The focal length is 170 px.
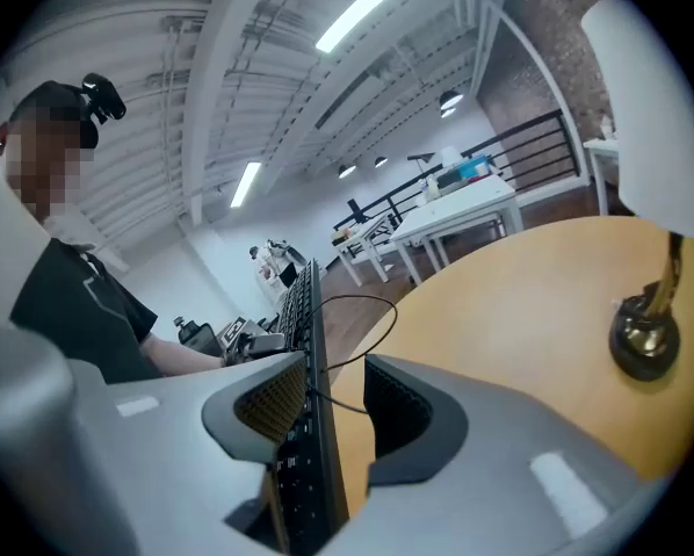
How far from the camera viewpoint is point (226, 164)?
2341 mm

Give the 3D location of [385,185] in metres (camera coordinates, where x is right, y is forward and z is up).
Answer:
(1.275, 5.129, 2.947)

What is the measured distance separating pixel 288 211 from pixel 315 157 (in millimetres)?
1913

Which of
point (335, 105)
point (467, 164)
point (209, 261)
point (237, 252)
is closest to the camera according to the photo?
point (467, 164)

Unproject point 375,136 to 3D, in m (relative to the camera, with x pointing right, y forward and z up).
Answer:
(0.951, 4.477, 4.364)

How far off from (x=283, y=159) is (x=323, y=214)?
7.900 ft

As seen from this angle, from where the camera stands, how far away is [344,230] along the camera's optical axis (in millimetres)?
2434

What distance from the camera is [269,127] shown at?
216.7 centimetres

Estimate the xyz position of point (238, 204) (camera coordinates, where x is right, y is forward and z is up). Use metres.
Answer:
(-2.133, 2.921, 1.435)

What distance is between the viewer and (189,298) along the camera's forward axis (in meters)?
2.834

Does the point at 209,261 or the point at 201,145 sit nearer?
the point at 201,145

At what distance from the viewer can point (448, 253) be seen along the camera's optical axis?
2098mm

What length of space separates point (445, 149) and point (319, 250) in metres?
4.139

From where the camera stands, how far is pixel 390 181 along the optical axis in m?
5.060

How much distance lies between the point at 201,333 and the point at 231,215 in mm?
3080

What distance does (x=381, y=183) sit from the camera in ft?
16.912

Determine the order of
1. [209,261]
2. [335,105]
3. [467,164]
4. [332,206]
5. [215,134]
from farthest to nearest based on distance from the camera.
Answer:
[332,206]
[209,261]
[335,105]
[215,134]
[467,164]

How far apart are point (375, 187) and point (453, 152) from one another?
4.249 m

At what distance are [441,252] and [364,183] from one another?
4541 mm

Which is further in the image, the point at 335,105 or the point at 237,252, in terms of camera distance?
the point at 237,252

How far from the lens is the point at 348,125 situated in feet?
11.327

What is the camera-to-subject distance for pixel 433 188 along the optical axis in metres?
1.388

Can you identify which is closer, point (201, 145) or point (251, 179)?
point (201, 145)
